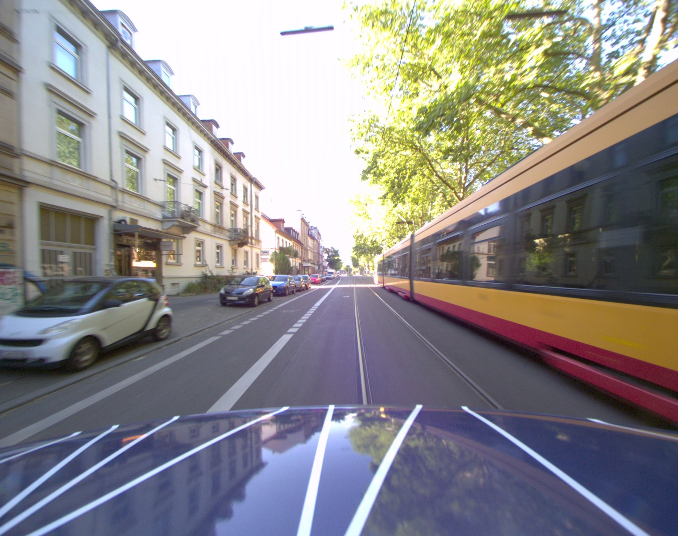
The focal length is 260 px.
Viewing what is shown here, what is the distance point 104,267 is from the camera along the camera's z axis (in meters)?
11.0

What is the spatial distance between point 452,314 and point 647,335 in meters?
4.60

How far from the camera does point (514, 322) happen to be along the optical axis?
13.7ft

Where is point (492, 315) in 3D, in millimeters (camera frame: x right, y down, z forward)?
(2818, 880, 4823)

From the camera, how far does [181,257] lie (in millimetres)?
16474

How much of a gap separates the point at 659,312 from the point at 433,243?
6.19 m

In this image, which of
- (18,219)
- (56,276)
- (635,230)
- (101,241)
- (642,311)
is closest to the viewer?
(642,311)

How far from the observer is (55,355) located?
384cm

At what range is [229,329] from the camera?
8.08 m

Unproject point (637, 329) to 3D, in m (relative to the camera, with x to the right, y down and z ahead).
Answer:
(2.68, 0.55, 2.39)

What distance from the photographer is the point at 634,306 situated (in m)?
2.47

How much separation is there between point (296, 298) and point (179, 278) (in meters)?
7.48

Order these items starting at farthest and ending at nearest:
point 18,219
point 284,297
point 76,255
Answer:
point 284,297
point 76,255
point 18,219

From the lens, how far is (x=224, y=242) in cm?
2230

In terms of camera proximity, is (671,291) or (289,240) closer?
(671,291)

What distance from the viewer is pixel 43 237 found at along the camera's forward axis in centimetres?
899

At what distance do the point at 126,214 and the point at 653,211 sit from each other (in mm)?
17347

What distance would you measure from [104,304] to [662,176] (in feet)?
29.0

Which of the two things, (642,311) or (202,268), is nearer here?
(642,311)

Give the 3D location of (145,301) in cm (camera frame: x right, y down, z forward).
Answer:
(-440, 77, 572)

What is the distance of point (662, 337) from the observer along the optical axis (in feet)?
7.17

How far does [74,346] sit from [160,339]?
2034 millimetres

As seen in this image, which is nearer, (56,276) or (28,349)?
(28,349)
